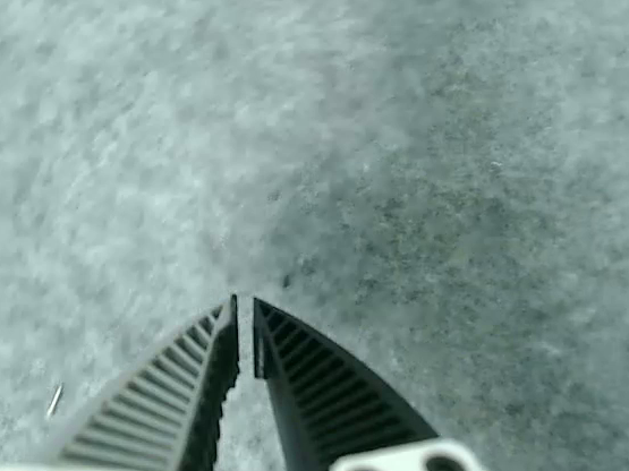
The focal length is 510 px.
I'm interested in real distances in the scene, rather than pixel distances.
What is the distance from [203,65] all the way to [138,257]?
5.4 centimetres

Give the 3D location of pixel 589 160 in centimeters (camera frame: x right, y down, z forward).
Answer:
(6.8, -1.9, 13.1)

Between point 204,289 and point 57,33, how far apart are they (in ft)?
0.27

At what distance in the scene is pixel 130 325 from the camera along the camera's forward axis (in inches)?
5.28

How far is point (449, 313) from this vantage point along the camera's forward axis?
0.13 m

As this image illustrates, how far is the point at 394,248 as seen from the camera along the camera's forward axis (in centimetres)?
13.2

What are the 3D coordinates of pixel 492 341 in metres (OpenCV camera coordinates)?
(0.044, 0.026, 0.130)

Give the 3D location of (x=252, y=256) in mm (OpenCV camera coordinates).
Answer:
(-16, 5, 134)

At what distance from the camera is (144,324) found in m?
0.13

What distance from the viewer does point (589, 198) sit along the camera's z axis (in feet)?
0.43

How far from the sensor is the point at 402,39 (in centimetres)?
13.3

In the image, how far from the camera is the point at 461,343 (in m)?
0.13

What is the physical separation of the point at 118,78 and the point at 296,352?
9.0cm

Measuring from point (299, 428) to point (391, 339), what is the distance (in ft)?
0.16

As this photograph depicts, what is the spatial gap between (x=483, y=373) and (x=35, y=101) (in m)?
0.14

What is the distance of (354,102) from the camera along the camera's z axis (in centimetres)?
13.3

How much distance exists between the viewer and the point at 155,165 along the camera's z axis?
13.6 centimetres

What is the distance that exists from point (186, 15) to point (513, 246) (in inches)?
4.11
